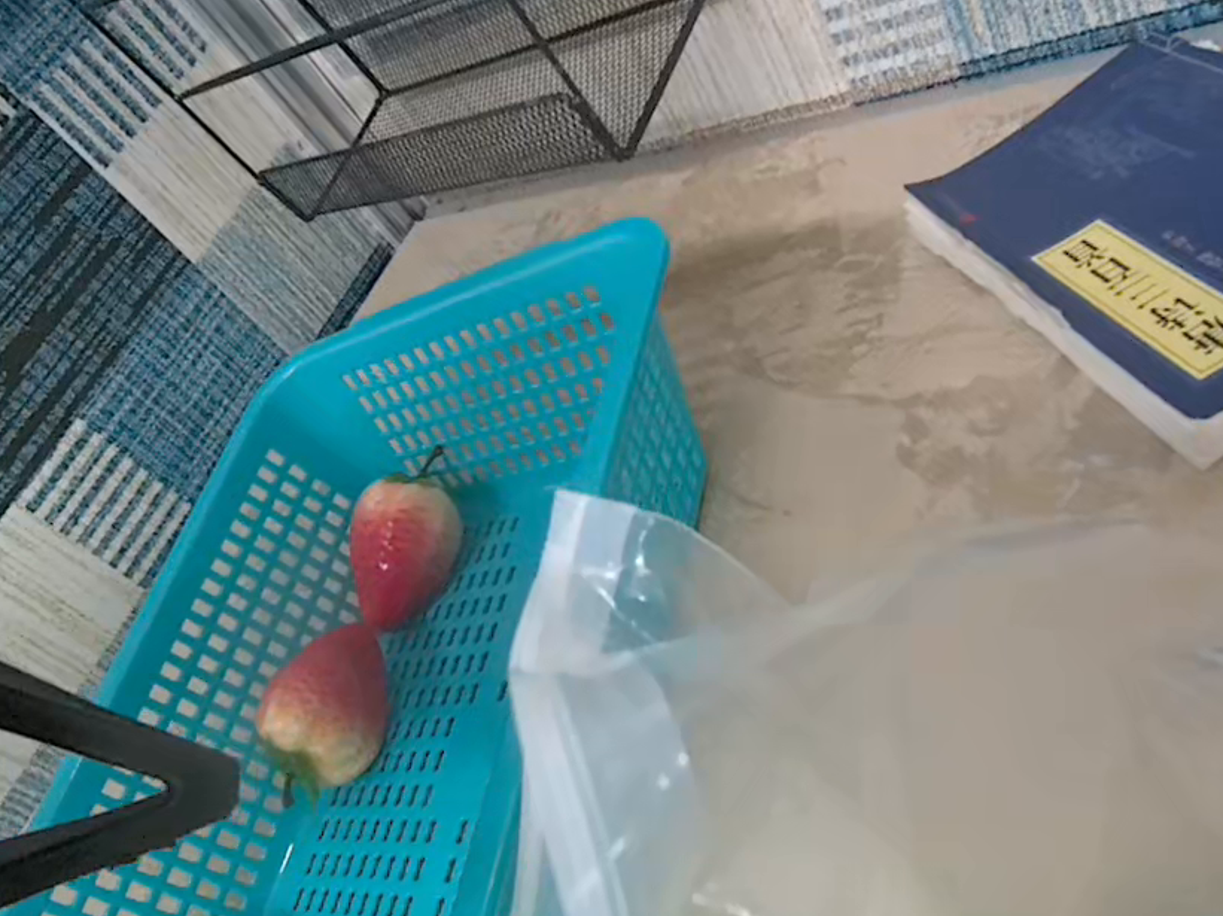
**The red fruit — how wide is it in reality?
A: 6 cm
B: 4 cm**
A

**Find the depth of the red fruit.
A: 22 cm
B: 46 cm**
B

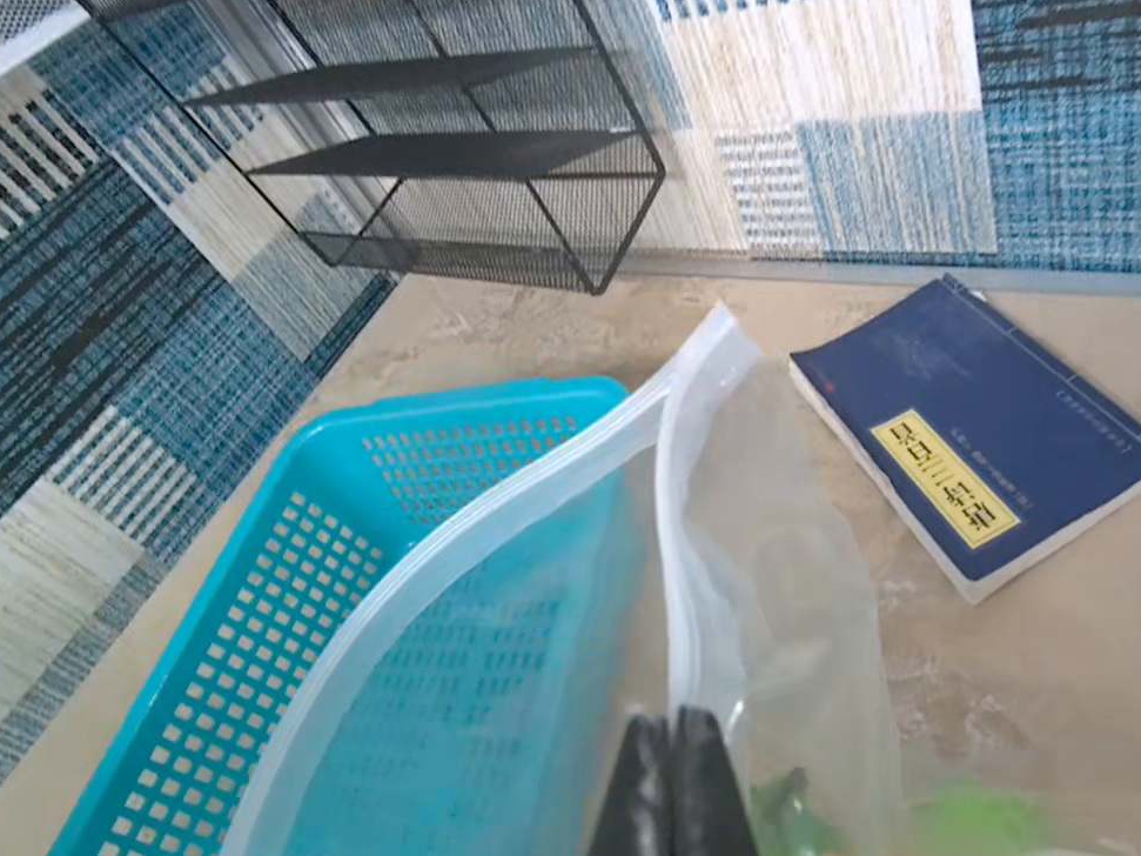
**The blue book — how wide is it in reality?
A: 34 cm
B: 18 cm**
B

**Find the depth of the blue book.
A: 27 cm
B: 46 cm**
B

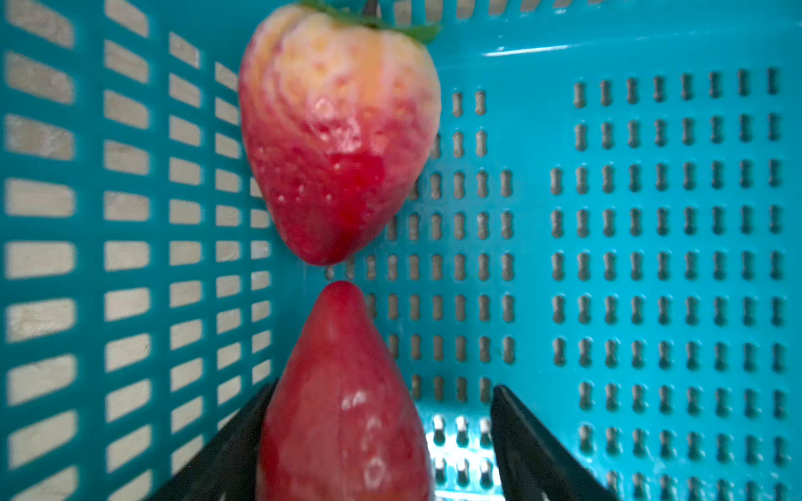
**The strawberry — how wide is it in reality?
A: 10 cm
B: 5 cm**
B

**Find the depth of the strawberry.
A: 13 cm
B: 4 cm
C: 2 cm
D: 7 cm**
D

